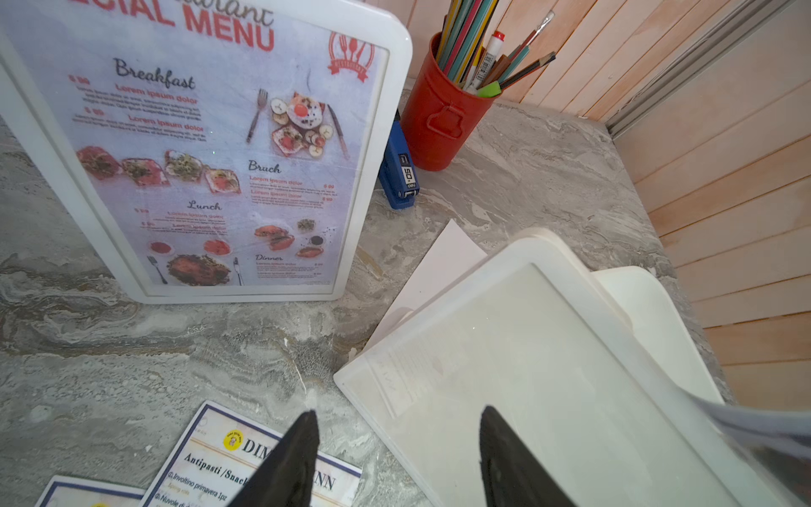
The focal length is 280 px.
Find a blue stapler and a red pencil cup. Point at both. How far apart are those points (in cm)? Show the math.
Blue stapler: pixel (398, 176), depth ≈ 32.1 cm
Red pencil cup: pixel (440, 117), depth ≈ 31.4 cm
Difference across the image ≈ 7.6 cm
Depth difference = 32.1 - 31.4 = 0.7 cm
Distance = √(difference across the image² + depth difference²) = √(7.6² + 0.7²) = 7.6 cm
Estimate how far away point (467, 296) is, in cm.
13.2
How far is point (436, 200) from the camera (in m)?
0.373
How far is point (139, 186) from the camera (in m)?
0.152
